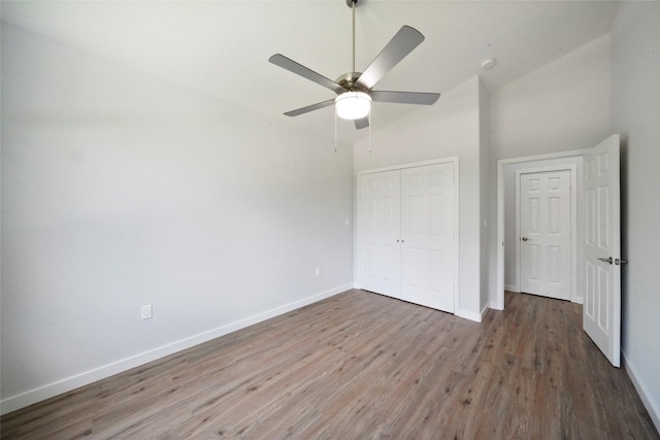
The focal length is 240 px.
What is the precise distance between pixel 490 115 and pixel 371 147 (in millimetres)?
1693

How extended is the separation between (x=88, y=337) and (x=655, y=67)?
4552 mm

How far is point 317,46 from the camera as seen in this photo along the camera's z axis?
2.08m

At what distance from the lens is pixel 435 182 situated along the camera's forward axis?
3.25m

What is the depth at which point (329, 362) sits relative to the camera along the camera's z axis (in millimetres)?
2166

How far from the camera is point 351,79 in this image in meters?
1.47

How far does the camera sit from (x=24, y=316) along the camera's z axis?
166 centimetres

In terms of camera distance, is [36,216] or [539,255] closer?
[36,216]

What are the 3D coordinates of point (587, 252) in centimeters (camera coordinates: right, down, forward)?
(281, 36, 264)

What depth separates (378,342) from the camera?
2484mm

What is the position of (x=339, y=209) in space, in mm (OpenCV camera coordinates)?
(162, -171, 3994)

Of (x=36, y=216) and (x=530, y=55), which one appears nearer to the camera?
(x=36, y=216)

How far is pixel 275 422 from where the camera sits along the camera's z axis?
154 cm

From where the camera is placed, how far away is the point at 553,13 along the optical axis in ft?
7.06

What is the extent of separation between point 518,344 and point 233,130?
3.73 m

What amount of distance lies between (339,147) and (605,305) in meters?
3.58

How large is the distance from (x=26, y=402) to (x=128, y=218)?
1.38 metres

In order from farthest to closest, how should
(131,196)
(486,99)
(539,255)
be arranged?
(539,255) → (486,99) → (131,196)

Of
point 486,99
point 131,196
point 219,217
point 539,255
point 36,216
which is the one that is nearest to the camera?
point 36,216

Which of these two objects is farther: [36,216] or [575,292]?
[575,292]

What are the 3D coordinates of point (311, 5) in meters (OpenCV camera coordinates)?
(-0.13, -1.53, 1.72)

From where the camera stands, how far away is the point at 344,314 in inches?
124

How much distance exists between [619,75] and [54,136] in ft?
15.9
